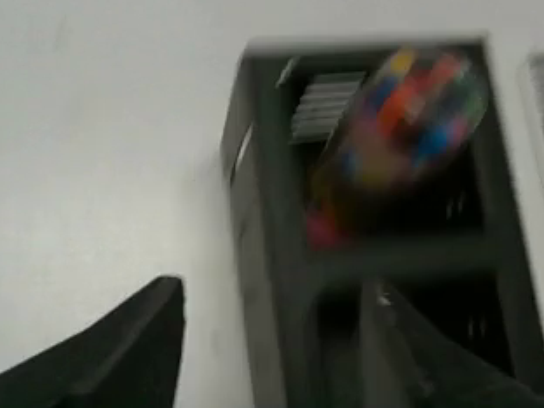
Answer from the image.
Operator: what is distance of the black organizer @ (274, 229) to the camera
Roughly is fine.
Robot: 0.26 meters
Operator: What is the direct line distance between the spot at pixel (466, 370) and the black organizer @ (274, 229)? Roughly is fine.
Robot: 0.17 meters
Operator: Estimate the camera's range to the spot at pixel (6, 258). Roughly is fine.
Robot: 0.37 meters
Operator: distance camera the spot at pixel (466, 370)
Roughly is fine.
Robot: 0.09 meters
